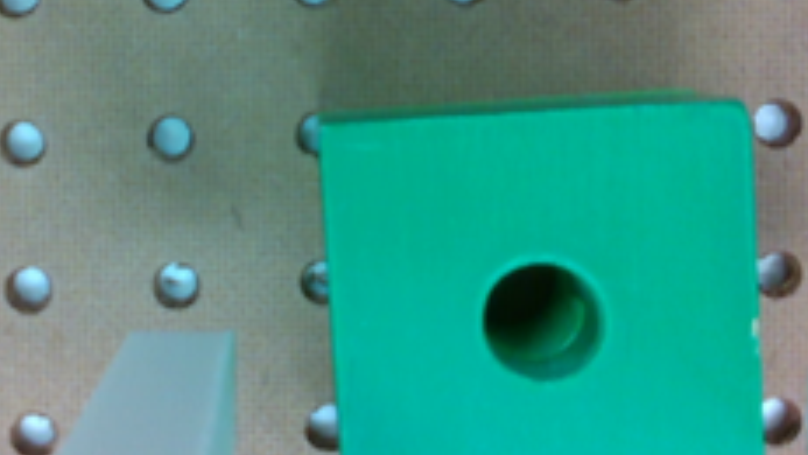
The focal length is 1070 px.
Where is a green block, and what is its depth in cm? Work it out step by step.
Pixel: (543, 260)
Edge pixels: (335, 315), (758, 298)
Apparent span = √((758 - 335)² + (315 - 298)²) = 423 px
True span ≈ 5.9 cm
Depth = focal length × true span / apparent span = 1070 × 5.9 / 423 = 14.9 cm
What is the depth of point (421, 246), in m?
0.151
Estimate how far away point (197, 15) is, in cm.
18.0
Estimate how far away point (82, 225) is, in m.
0.183
